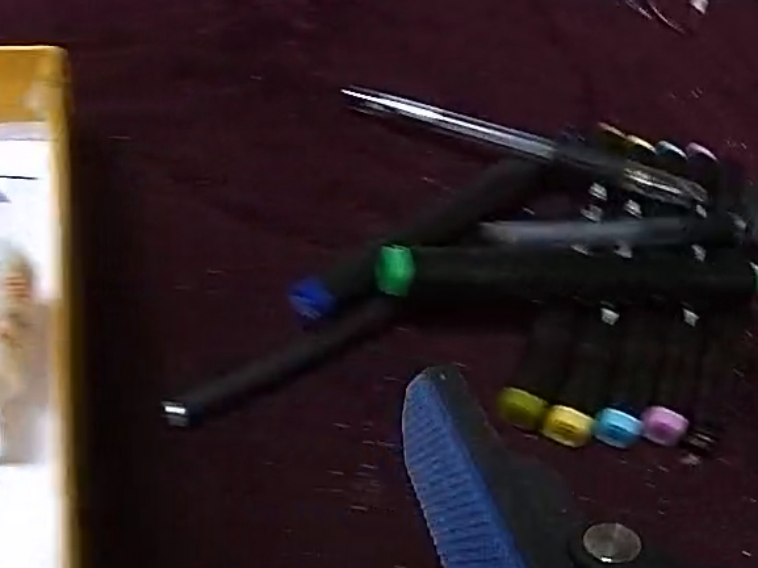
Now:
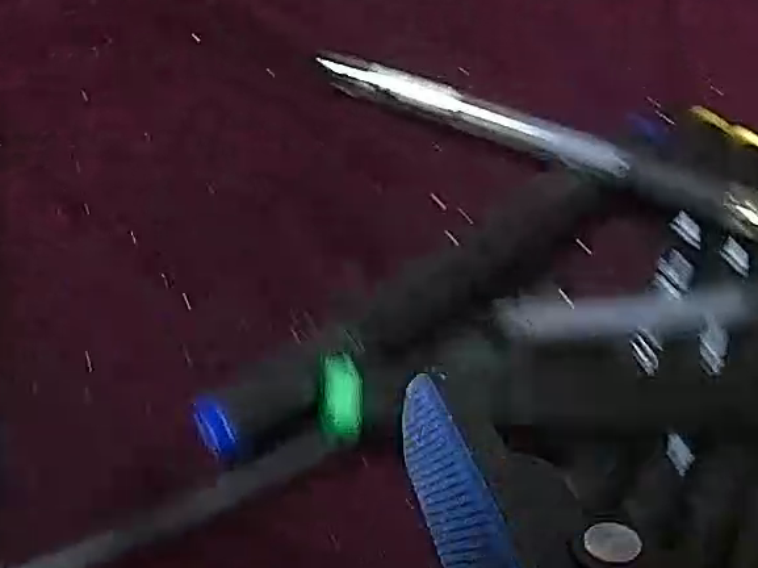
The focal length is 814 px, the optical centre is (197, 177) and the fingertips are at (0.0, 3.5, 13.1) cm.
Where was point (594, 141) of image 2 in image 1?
[532, 137]
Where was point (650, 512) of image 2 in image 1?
[596, 349]
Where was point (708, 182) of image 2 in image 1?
[612, 159]
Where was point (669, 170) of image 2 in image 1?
[584, 152]
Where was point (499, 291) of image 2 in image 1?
[479, 226]
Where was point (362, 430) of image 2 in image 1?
[411, 284]
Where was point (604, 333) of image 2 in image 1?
[553, 241]
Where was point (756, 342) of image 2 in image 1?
[654, 253]
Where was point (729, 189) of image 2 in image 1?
[626, 164]
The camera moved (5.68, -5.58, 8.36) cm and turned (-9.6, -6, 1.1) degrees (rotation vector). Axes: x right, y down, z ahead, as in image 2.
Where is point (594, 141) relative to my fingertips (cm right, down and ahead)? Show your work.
Same point in image 1: (532, 137)
Lens distortion: noticeable, but triangulation still works here
With the camera's turn undone = (532, 137) rotated by (9.6, 6, -1.1) degrees = (644, -16)
Shift in y = -16 − 141 = -157 px
Pixels from centre = -16 − 177 = -193 px
Depth = (focal length × move down − pixels from centre × move ahead) / shift = (814 × (-5.58) − (-193) × 8.36) / (-157) = (-4542.12 − (-1613.48)) / (-157) = -2928.64 / (-157) = 18.7 cm
Right of the camera ≈ 10.0 cm
Down from the camera ≈ -0.9 cm
Offset = (right, down, depth) − fingertips = (10.0, -0.9, 18.7) − (0.0, 3.5, 13.1) = (10.0, -4.4, 5.6) cm
Between the fingers? no
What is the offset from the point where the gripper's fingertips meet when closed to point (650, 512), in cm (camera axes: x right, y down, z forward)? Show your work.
Same point in image 1: (596, 349)
Lens distortion: too large to triangulate
Estimated depth ≈ 14.0 cm
Right of the camera ≈ 9.5 cm
Down from the camera ≈ 7.0 cm
Offset = (right, down, depth) − fingertips = (9.5, 7.0, 14.0) − (0.0, 3.5, 13.1) = (9.5, 3.5, 0.9) cm
Between the fingers? no
